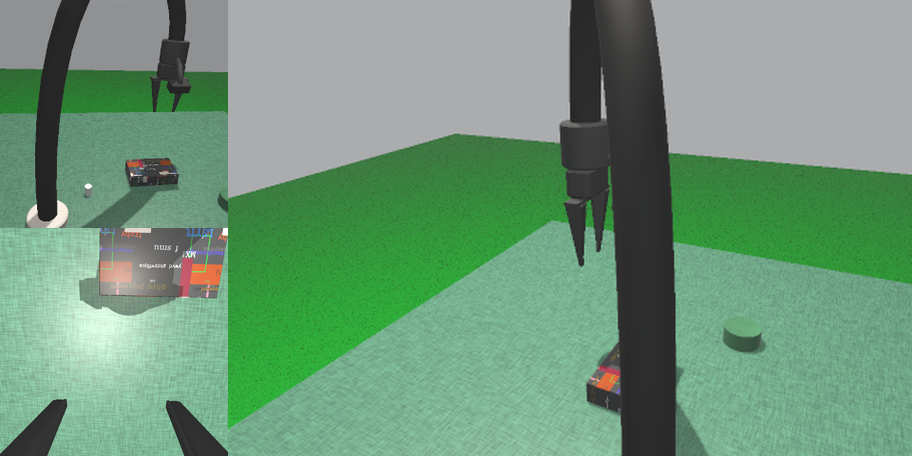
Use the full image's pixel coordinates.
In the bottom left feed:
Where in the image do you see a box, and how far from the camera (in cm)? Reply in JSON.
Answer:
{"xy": [162, 261], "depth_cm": 20.4}

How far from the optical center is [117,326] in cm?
25.7

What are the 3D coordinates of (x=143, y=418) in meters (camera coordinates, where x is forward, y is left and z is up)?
(0.299, -0.047, -0.122)

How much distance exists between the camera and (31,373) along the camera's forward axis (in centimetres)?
27.5

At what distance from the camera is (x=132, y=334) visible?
261mm

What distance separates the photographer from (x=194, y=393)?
28.7cm

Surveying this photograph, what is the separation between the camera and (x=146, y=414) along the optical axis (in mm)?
297

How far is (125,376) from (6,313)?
0.186 m

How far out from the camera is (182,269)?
0.678 ft

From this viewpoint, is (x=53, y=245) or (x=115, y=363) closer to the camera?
(x=53, y=245)

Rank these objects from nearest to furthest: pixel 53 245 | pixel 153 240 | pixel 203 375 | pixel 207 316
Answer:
1. pixel 153 240
2. pixel 53 245
3. pixel 207 316
4. pixel 203 375

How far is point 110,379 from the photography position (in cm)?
27.9

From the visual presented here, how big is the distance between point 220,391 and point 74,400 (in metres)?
0.225

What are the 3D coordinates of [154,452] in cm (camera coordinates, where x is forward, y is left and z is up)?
(31.8, -6.9, -18.8)

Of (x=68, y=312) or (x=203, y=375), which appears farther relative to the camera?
(x=203, y=375)

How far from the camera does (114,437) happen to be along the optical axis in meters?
0.308

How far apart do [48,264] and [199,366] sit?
249mm

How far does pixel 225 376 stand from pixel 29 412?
304 millimetres
